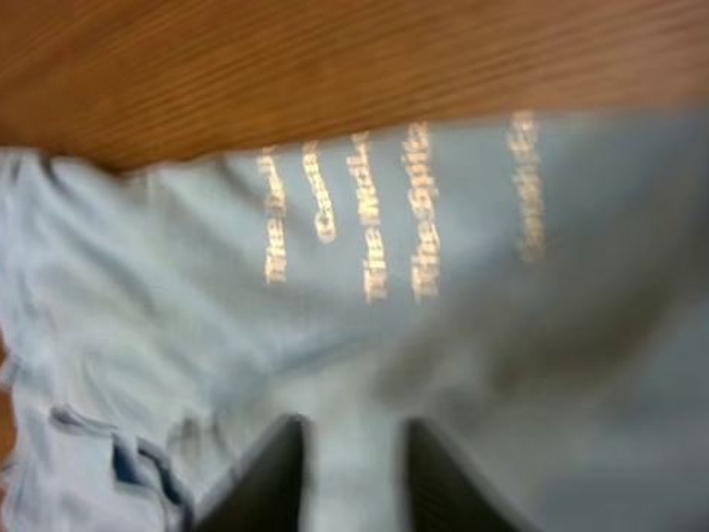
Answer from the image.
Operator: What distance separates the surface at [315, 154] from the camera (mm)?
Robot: About 167 mm
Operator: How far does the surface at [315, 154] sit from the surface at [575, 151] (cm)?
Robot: About 8.3 cm
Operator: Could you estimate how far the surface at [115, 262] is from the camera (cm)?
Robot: About 22.3 cm
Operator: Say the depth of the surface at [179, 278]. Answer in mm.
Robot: About 207 mm
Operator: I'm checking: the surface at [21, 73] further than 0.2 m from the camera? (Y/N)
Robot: Y
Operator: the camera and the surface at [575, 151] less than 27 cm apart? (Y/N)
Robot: Y
